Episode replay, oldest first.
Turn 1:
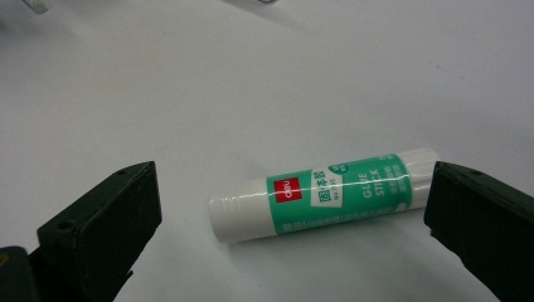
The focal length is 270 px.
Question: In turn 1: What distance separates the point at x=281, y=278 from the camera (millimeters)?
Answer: approximately 118 millimetres

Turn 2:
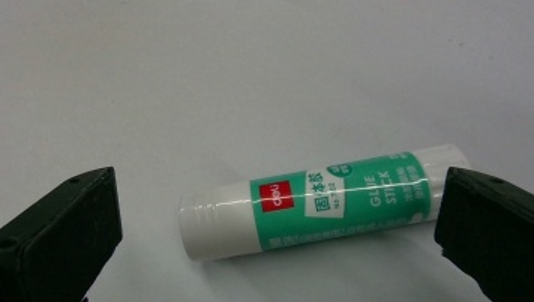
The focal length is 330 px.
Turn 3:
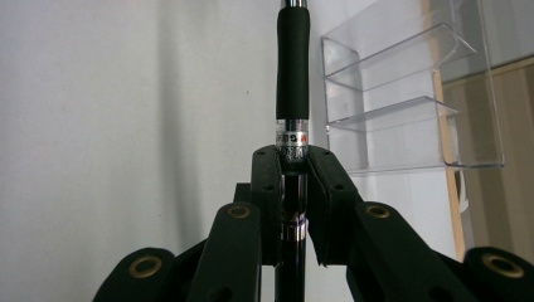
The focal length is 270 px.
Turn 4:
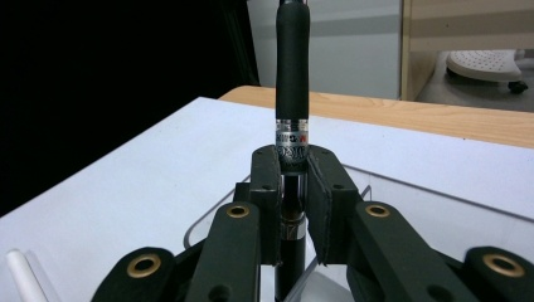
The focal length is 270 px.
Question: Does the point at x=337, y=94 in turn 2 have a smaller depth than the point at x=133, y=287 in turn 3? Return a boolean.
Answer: false

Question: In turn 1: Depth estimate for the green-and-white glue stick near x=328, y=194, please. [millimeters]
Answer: approximately 111 millimetres

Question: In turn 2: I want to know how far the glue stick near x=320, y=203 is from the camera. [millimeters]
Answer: approximately 108 millimetres

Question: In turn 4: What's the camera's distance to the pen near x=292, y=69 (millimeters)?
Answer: approximately 99 millimetres

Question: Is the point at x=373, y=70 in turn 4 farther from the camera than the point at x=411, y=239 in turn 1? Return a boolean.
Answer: true

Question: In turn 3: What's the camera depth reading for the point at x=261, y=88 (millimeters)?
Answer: approximately 195 millimetres

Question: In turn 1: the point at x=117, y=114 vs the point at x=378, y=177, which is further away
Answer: the point at x=117, y=114

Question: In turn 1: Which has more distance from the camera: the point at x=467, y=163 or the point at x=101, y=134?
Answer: the point at x=101, y=134

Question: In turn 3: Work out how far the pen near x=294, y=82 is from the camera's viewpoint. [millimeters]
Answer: approximately 97 millimetres

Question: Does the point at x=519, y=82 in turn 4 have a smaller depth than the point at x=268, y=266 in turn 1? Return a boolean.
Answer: false

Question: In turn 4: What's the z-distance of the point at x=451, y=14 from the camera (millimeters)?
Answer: approximately 1053 millimetres

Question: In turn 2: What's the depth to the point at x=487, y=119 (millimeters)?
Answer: approximately 145 millimetres

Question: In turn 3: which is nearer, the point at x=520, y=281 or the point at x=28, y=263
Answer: the point at x=520, y=281

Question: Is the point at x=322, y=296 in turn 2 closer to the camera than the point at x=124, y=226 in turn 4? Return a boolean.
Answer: true

